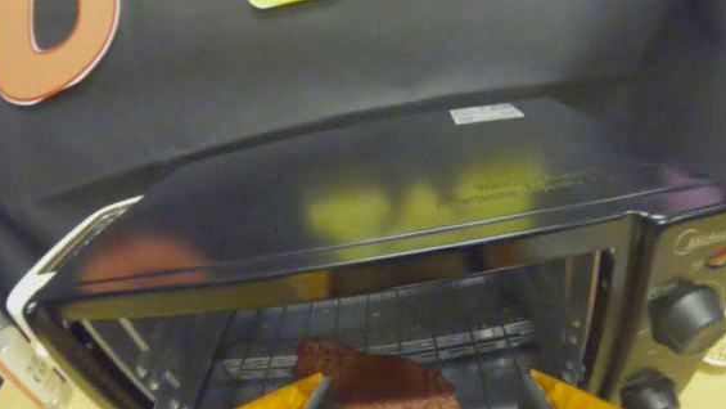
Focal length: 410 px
(1) which of the toaster oven seen at (423, 252) and the food seen at (393, 401) does the camera see from farther away
Solution: The food.
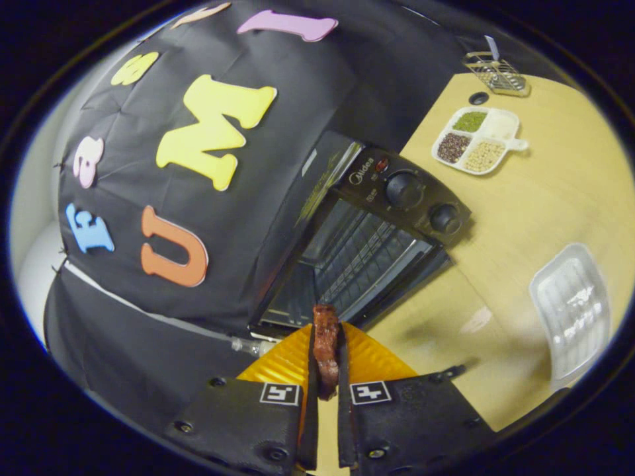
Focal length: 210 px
(2) which of the surface at (299, 381) and the white divided dish seen at (477, 140) does the camera see from farther away
Solution: The white divided dish seen at (477, 140).
